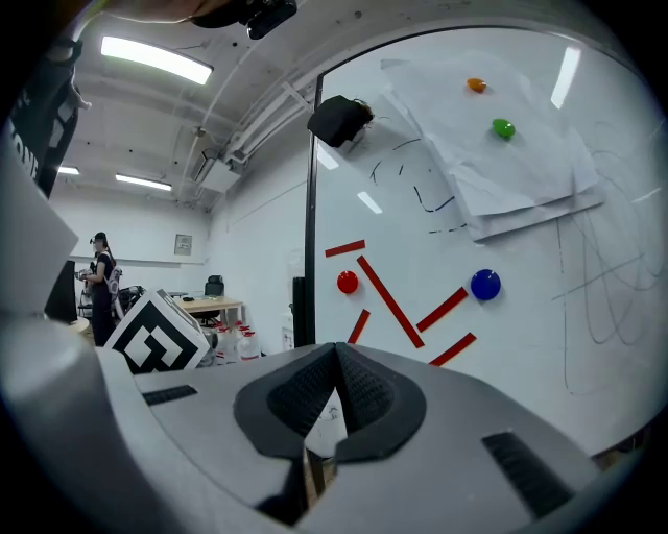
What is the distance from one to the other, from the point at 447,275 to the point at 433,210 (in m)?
0.073

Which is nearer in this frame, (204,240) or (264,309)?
(264,309)

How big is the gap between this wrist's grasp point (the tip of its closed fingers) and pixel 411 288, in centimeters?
11.0

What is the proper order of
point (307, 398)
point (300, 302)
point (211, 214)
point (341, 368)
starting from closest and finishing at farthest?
1. point (307, 398)
2. point (341, 368)
3. point (300, 302)
4. point (211, 214)

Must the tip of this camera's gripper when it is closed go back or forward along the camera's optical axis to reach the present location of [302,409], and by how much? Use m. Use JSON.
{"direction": "back", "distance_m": 0.042}

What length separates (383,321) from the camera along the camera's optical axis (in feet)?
0.587

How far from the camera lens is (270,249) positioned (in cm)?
179.2

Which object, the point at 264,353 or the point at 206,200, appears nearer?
the point at 264,353

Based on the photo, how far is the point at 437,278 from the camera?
0.486ft

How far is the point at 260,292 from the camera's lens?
1878 mm

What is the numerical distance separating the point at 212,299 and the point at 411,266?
2.863 m

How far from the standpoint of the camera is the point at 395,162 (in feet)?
0.582

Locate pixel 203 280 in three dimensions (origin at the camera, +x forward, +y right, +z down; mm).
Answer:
(3287, -3365, 356)

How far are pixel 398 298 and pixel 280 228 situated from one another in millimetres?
1764

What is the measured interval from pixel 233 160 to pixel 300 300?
290.5 centimetres

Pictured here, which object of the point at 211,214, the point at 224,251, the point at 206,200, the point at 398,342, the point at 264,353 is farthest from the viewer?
the point at 211,214

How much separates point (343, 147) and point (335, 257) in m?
0.182

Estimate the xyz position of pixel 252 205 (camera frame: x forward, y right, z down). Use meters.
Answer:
(2.166, -1.289, -0.921)

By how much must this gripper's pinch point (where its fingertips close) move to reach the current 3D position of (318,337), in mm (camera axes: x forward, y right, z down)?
(126, -20, 59)

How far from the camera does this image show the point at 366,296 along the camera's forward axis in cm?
19.3

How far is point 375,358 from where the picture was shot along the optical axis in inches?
3.23

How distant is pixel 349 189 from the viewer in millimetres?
215

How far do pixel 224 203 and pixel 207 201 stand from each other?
90.8cm

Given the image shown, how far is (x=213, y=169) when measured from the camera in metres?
1.921

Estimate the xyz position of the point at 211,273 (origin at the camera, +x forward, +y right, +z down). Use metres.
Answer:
(3.190, -2.977, 0.187)

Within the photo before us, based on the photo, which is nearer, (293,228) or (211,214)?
(293,228)

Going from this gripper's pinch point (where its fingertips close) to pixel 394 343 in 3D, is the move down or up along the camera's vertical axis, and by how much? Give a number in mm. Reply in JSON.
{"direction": "down", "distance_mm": 39}
